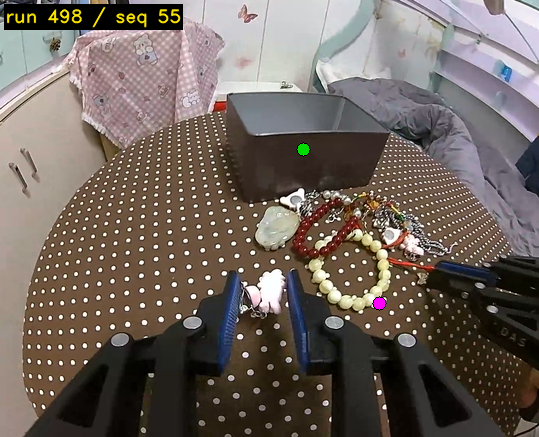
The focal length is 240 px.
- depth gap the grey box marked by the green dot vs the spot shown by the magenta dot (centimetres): 2.8
